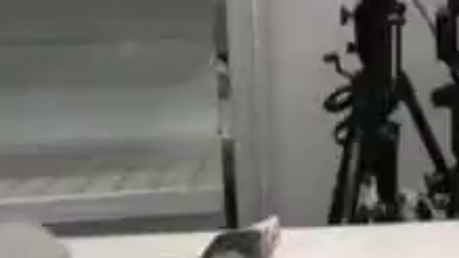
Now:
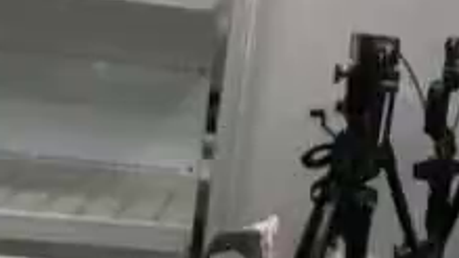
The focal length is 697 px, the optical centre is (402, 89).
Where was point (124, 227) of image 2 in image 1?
[160, 196]
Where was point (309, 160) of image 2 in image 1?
[330, 104]
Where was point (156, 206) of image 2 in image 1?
[187, 172]
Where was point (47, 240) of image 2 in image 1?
[92, 219]
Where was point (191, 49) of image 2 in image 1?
[193, 15]
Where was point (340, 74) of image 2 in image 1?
[346, 15]
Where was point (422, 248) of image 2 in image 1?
[453, 171]
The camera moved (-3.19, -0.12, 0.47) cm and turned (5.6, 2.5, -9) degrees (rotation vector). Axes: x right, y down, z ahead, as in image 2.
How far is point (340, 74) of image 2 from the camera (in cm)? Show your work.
Same point in image 1: (346, 15)
Lens distortion: small
With the camera's turn undone = (346, 15) rotated by (-5.6, -2.5, 9) degrees = (323, 73)
Disparity in x = 323 - 340 = -17 px
Pixels from centre = 323 - 402 = -79 px
Depth = (focal length * move right - pixels from centre * move ahead) / disparity = (697 * (-3.19) - (-79) * 0.47) / (-17) = (-2223.43 - (-37.13)) / (-17) = -2186.3 / (-17) = 128.6 cm
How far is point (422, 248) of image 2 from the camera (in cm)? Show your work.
Same point in image 1: (453, 171)
Lens distortion: small
With the camera's turn undone = (453, 171) rotated by (-5.6, -2.5, 9) degrees = (404, 245)
Disparity in x = 404 - 422 = -18 px
Pixels from centre = 404 - 402 = 2 px
Depth = (focal length * move right - pixels from centre * move ahead) / disparity = (697 * (-3.19) - 2 * 0.47) / (-18) = (-2223.43 - 0.94) / (-18) = -2224.37 / (-18) = 123.6 cm
